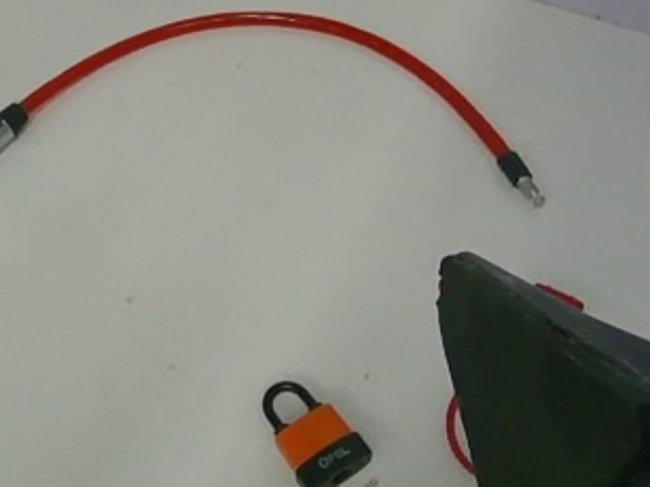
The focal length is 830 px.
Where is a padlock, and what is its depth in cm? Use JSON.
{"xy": [320, 447], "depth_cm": 49.5}
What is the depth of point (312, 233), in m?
0.614
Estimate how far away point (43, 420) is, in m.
0.544
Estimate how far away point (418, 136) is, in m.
0.663
